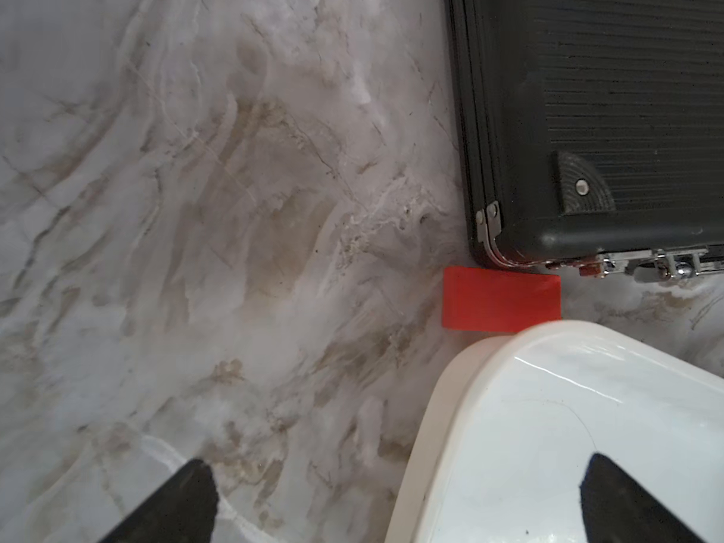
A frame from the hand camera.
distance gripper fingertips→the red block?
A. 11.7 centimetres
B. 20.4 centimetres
A
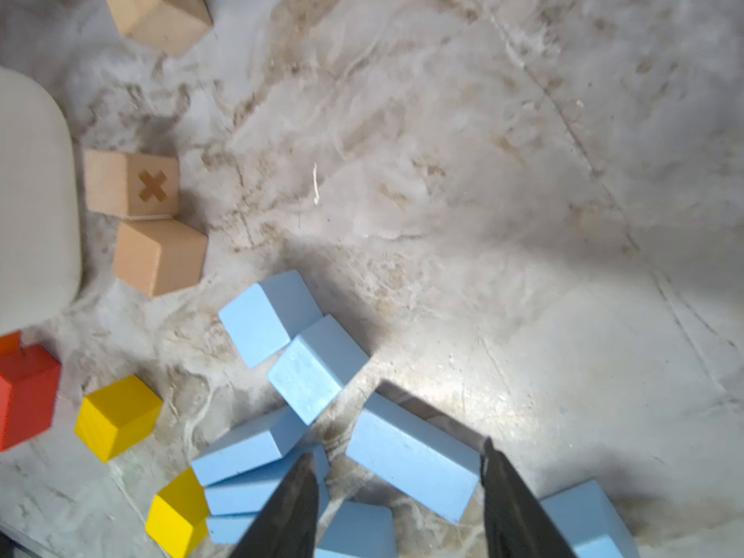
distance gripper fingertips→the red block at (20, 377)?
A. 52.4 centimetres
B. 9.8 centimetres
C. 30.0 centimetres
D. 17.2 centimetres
C
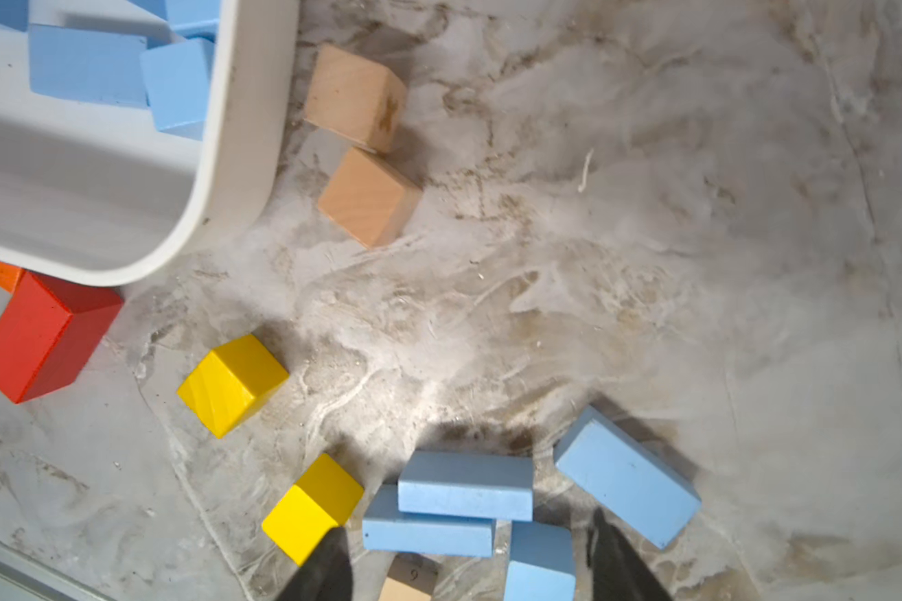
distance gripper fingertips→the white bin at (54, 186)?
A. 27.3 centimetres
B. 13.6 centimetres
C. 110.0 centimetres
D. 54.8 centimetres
A
